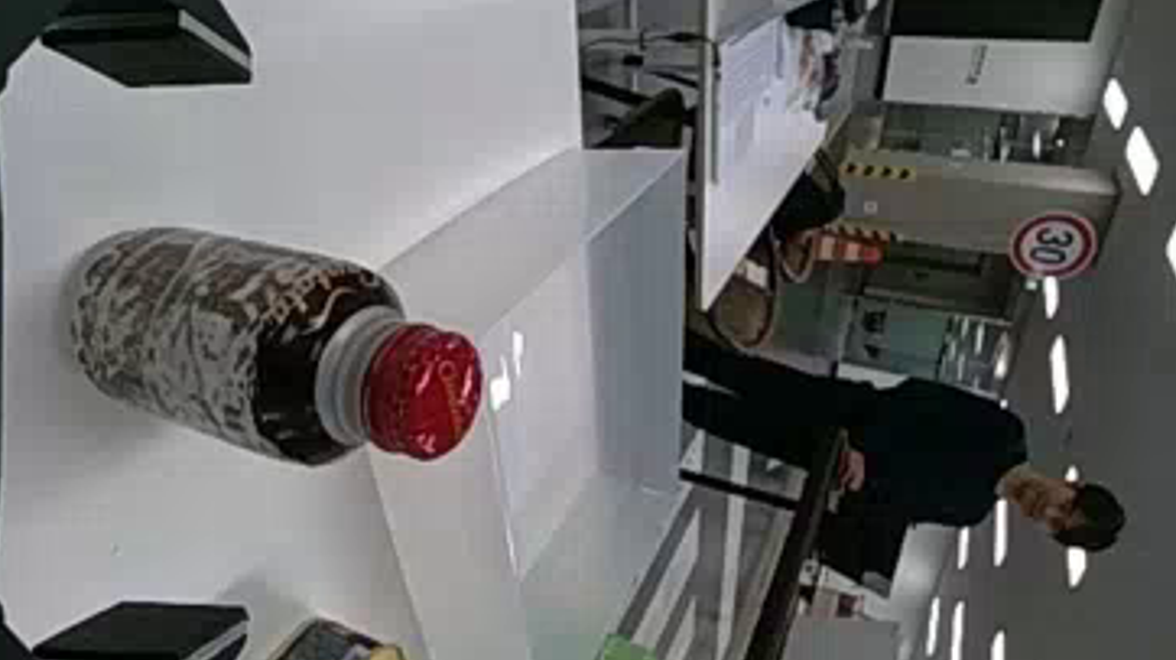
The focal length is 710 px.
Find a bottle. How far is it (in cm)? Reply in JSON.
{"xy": [248, 339], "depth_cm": 19.1}
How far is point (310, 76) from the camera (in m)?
0.300
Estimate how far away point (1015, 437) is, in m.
2.103
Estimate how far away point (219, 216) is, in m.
0.274
